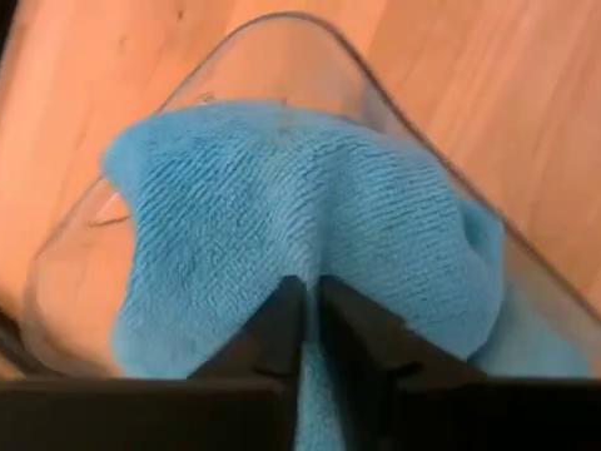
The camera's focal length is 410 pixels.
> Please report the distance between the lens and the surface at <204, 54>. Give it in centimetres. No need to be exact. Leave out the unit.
27
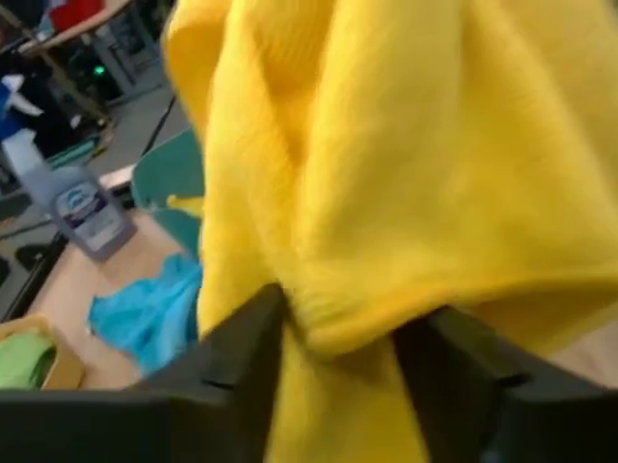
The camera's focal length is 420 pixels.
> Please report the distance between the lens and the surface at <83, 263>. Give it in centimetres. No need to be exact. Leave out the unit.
69
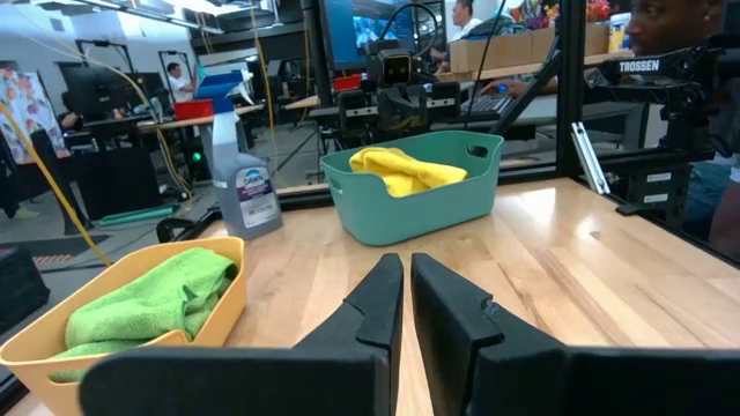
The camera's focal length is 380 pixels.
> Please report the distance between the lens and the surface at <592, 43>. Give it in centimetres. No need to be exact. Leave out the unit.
247
